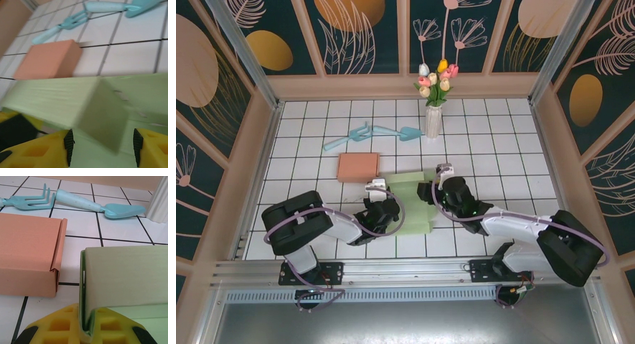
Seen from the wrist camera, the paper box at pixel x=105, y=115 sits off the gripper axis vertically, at 6 mm up.
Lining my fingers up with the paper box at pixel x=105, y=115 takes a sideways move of 2 mm to the right.
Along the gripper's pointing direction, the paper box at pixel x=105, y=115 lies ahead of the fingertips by 15 mm.
